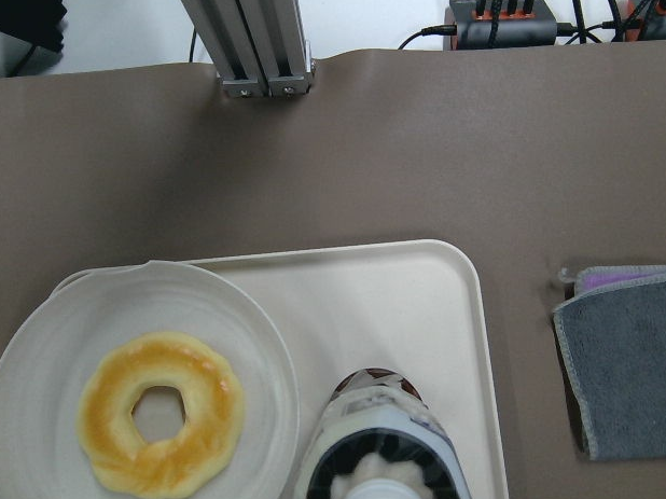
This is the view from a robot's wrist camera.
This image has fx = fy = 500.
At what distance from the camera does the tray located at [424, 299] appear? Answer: About 13.8 in.
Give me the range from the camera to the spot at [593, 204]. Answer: About 14.1 in.
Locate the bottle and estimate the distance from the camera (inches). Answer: [380, 451], 7.5 in
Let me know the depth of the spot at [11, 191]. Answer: About 15.0 in.
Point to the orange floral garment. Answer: This photo doesn't show any orange floral garment.
